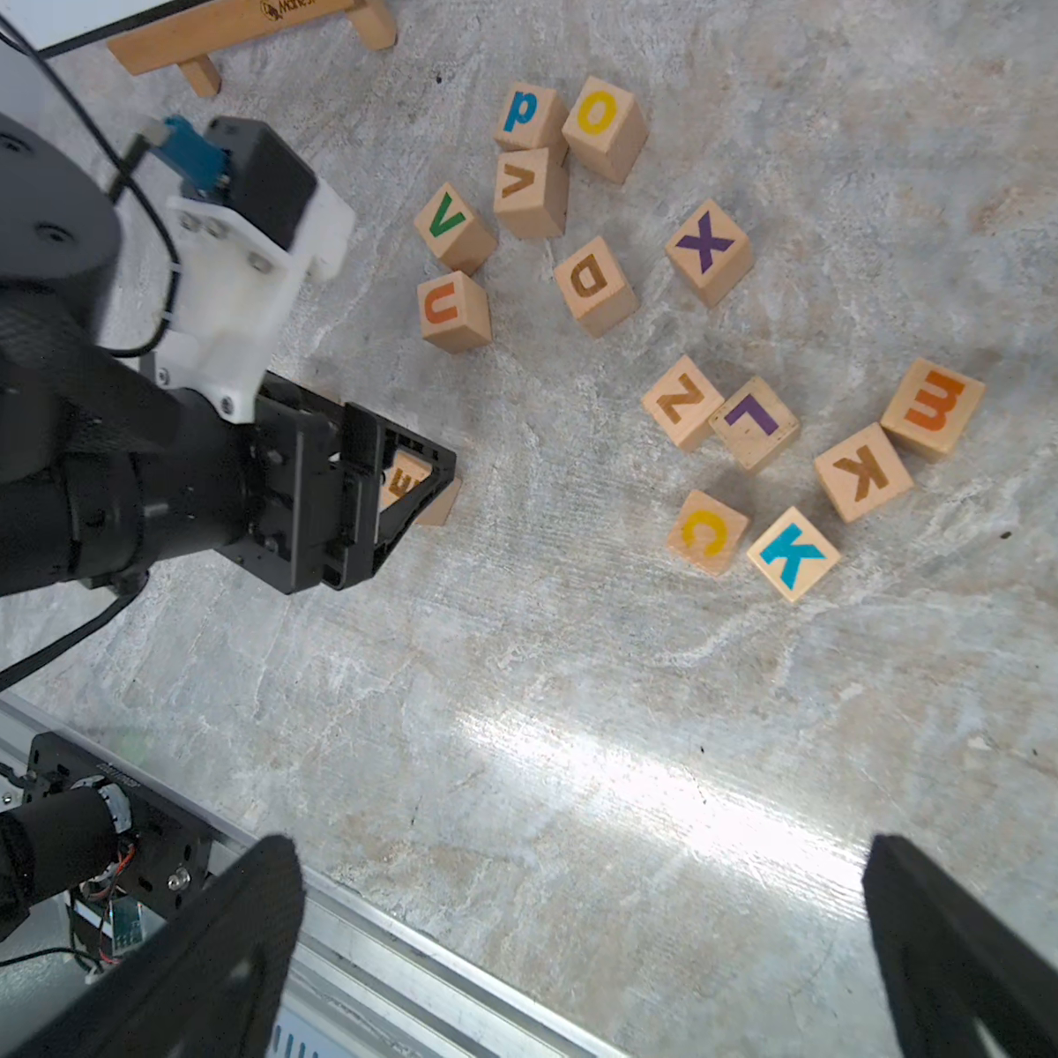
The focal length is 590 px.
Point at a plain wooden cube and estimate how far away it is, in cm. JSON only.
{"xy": [604, 130], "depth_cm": 29.9}
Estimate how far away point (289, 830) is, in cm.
39.6
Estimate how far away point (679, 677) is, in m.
0.309
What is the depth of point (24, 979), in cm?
48.1
